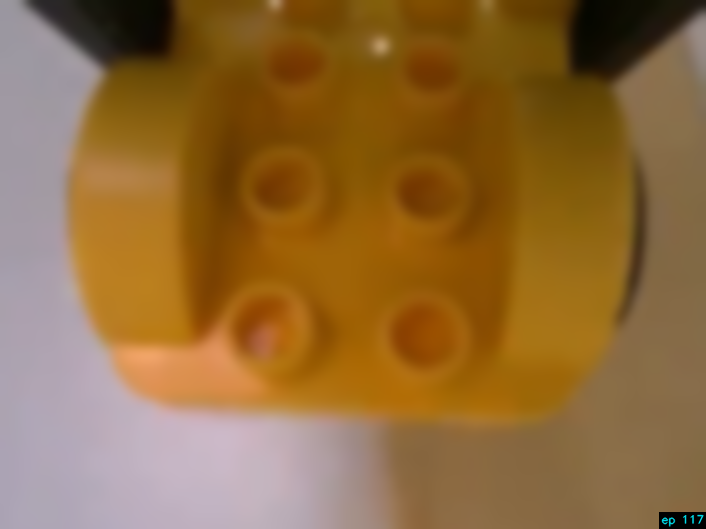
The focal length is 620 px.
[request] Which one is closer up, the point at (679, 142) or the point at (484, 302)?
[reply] The point at (484, 302)
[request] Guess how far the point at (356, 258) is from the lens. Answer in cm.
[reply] About 6.5 centimetres
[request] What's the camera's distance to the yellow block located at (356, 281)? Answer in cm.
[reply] About 6.4 centimetres
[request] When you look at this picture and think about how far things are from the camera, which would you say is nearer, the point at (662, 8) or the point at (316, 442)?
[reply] The point at (662, 8)
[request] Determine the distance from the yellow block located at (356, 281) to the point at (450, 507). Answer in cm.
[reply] About 9.1 centimetres
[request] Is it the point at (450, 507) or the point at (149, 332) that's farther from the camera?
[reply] The point at (450, 507)
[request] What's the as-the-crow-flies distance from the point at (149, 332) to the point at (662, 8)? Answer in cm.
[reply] About 6.1 centimetres
